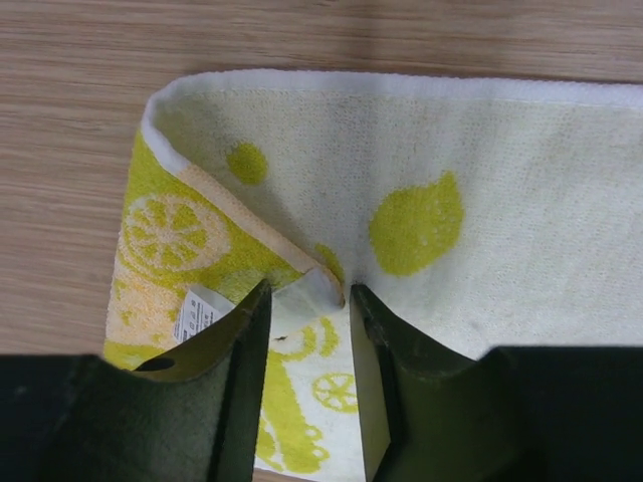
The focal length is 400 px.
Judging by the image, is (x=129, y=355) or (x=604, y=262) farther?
(x=129, y=355)

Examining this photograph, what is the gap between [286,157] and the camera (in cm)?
12.2

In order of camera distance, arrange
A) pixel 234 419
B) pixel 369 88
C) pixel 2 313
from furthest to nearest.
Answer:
pixel 2 313 > pixel 369 88 > pixel 234 419

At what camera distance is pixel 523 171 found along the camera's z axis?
11.2cm

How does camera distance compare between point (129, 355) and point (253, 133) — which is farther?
point (129, 355)

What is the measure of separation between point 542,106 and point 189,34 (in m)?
0.097

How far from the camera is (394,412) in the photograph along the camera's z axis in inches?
2.86

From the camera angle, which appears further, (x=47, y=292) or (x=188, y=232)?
(x=47, y=292)

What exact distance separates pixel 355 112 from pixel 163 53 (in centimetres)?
5.8

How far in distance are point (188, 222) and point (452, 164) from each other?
8.4 cm

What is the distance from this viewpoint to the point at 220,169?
12.6cm

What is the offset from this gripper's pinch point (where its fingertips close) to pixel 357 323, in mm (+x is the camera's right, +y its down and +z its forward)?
(14, 7, -23)

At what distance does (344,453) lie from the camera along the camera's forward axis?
228 mm

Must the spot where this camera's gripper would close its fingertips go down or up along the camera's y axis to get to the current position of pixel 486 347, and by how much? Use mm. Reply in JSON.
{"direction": "down", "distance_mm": 23}

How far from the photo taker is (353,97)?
110 mm

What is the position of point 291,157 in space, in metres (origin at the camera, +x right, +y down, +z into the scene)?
(-0.009, -0.027, 0.122)

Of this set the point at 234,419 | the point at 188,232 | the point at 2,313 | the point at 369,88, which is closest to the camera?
the point at 234,419

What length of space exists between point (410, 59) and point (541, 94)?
0.035 m

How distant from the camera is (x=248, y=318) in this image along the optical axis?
10.6 cm

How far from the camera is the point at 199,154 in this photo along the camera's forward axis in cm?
12.2

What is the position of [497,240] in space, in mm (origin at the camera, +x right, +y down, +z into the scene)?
(56, -1, 126)

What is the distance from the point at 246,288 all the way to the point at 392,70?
0.088 m

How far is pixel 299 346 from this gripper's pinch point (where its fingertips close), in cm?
3.9

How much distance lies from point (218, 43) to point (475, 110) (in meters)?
0.073

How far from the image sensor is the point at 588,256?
4.84 inches

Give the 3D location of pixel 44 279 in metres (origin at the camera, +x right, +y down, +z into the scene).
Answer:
(-0.130, 0.017, 0.183)

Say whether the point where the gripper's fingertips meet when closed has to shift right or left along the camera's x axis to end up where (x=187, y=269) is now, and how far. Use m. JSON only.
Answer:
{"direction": "left", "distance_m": 0.045}
